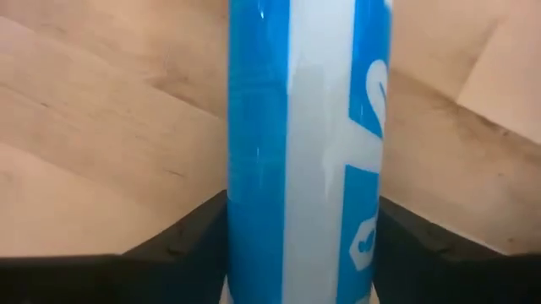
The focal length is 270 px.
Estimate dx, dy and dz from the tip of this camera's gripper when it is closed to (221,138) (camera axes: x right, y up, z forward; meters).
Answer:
(-0.029, 0.025, -0.002)

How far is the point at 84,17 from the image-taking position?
101 millimetres

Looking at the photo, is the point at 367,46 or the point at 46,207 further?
the point at 46,207

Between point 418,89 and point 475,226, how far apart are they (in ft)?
0.204

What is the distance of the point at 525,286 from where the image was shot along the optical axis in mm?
42

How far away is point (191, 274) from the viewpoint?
60 mm

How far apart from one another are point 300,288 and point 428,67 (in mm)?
92

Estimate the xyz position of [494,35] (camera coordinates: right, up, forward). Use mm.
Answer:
(85, 44, 102)

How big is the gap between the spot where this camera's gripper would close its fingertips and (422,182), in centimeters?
5.2

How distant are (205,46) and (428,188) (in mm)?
104

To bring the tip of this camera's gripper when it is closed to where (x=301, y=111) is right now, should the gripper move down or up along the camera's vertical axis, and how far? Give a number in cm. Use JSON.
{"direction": "up", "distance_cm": 2.9}

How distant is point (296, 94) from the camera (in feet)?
0.223

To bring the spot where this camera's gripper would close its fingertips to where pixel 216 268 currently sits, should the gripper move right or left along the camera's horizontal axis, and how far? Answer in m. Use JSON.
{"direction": "left", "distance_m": 0.025}

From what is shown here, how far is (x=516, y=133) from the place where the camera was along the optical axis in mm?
107

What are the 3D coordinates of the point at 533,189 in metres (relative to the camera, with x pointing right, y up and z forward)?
(0.108, -0.014, 0.110)

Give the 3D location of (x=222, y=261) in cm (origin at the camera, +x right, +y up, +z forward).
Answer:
(-1.4, -3.4, 8.7)

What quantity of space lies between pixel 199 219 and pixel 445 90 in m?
0.101

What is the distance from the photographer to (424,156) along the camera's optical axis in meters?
0.108

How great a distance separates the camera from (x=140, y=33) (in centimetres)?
10.2

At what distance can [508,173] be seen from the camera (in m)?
0.109

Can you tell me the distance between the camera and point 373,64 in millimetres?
71

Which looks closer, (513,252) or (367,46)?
(367,46)

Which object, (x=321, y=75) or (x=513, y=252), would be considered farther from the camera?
(x=513, y=252)

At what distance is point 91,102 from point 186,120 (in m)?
0.037

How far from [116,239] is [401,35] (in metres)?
0.139
